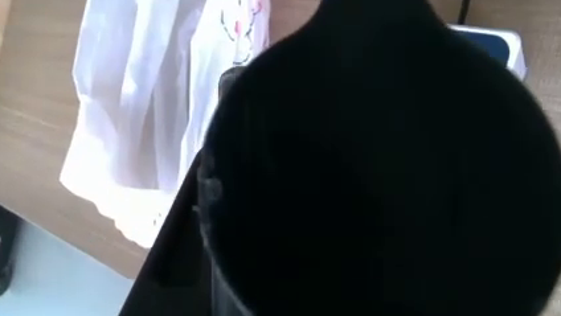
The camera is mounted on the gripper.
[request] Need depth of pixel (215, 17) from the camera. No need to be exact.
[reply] 340 mm
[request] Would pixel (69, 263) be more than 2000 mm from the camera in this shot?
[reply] no
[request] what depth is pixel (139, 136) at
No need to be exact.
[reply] 438 mm
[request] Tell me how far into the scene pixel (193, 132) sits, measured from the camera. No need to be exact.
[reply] 344 mm
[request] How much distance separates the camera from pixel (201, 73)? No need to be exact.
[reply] 343 mm
